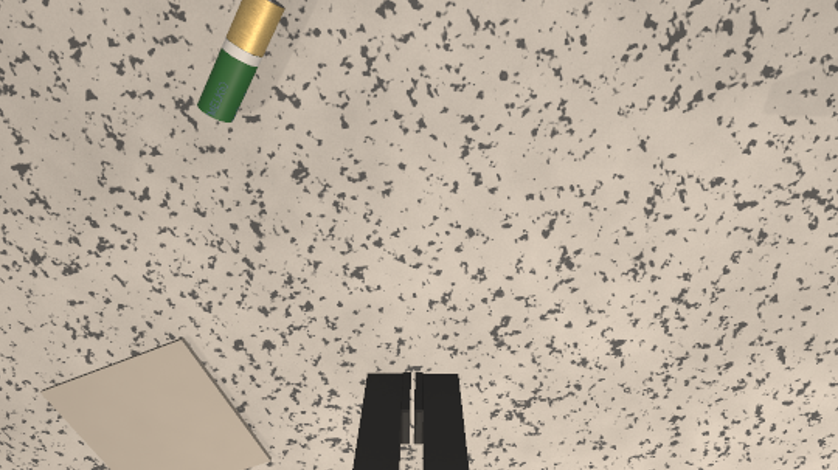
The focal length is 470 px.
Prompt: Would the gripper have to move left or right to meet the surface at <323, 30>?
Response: Left.

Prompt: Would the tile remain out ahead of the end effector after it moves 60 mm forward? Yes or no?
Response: Yes.

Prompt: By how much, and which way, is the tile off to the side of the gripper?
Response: 144 mm left.

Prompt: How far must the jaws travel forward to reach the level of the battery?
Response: About 89 mm.

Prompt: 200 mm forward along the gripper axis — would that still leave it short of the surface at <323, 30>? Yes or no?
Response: No.

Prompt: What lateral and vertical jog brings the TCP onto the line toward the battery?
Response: 64 mm left, then 81 mm up.

